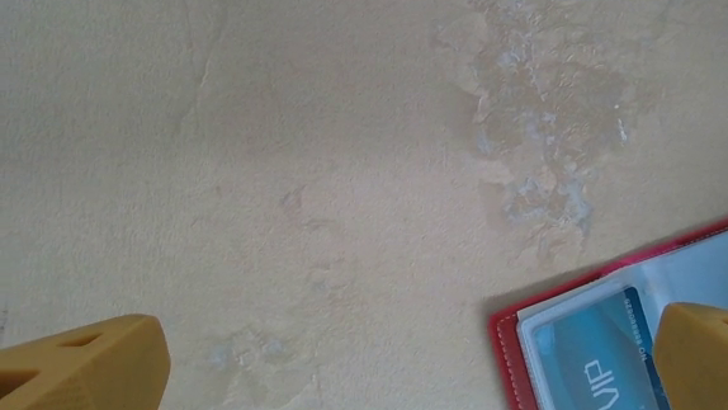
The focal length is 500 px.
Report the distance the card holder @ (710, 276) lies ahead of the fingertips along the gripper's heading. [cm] roughly 11.0 centimetres
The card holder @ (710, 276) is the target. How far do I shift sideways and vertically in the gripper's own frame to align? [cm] right: 14.2 centimetres, down: 8.0 centimetres
